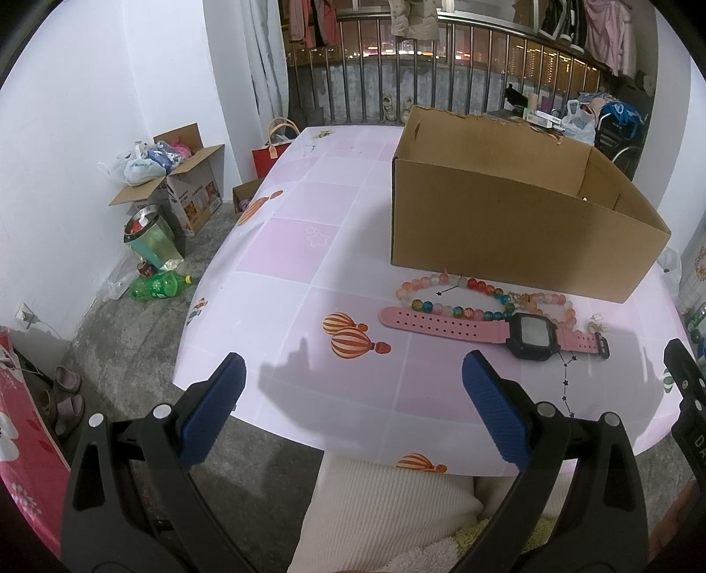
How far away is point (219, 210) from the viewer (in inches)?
50.31

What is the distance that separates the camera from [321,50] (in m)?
1.664

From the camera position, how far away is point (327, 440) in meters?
0.173

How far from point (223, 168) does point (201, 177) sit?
0.119 metres

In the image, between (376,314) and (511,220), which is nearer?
(511,220)

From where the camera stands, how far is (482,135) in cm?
32.7

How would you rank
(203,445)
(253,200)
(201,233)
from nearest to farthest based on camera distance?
(203,445)
(253,200)
(201,233)

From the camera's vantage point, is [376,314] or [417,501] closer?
[417,501]

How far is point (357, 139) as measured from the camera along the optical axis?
0.528 m

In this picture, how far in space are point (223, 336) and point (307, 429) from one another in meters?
0.118

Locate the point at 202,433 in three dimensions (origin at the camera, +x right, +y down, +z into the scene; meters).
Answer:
(-0.047, 0.047, 0.064)

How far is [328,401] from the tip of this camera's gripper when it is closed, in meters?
0.081

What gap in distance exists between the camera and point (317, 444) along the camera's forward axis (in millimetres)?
173

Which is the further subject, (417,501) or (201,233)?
(201,233)

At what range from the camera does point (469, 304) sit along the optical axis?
0.230 meters

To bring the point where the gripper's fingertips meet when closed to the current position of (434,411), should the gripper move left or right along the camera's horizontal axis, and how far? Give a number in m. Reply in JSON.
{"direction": "right", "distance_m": 0.058}

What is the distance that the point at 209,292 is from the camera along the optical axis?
28.2 centimetres

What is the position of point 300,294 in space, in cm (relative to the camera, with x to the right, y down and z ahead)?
(-5.2, 1.2, 25.6)

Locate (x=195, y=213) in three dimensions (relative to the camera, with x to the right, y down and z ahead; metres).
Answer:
(-0.771, -0.328, 1.121)

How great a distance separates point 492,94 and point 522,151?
209.5cm

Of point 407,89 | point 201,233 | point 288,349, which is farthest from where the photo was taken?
point 407,89

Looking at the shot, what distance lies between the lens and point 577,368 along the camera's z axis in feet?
0.569

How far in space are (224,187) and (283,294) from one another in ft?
4.171

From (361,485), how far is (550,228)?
25.3 centimetres

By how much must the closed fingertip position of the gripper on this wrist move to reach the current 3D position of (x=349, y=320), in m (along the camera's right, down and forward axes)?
(-0.004, -0.001, 0.102)

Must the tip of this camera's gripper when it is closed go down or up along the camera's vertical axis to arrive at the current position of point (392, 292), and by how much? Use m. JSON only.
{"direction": "up", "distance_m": 0.025}

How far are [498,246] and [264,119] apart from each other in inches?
55.41
